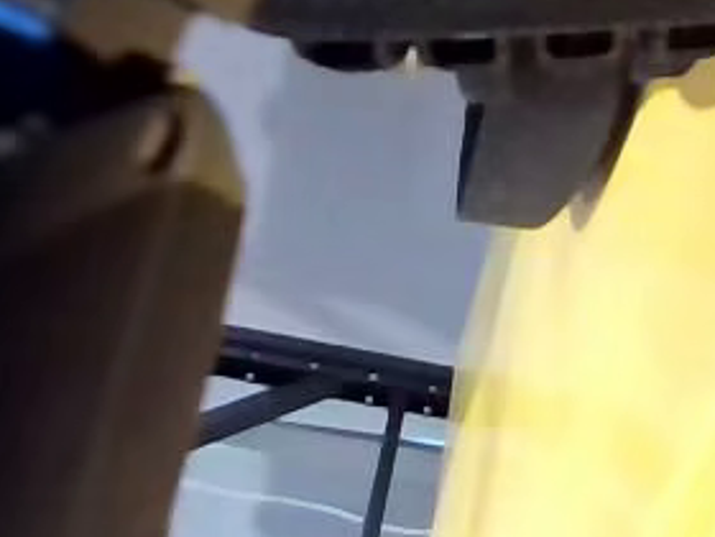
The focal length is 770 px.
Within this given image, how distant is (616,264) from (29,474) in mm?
163

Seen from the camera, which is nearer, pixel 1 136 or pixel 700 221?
pixel 1 136

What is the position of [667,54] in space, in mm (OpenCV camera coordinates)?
(37, -25, 86)

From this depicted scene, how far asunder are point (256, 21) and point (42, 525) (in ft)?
0.143

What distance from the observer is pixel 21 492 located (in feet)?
0.194

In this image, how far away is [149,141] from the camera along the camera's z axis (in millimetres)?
58

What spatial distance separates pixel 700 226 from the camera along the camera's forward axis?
0.135m

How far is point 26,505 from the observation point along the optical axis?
2.37 inches

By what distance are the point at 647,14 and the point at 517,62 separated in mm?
25

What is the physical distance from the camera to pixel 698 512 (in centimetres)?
11.3

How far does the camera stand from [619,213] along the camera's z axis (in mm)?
195

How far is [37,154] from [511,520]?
0.936ft

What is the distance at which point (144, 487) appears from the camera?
71 mm

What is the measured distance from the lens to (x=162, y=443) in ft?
0.236

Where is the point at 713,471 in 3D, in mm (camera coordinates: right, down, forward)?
(52, 29, 110)

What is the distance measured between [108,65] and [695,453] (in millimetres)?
107

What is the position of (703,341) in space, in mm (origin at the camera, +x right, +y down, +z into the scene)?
(58, 12, 125)

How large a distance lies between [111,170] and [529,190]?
0.143 m

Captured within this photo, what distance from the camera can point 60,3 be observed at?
53 millimetres
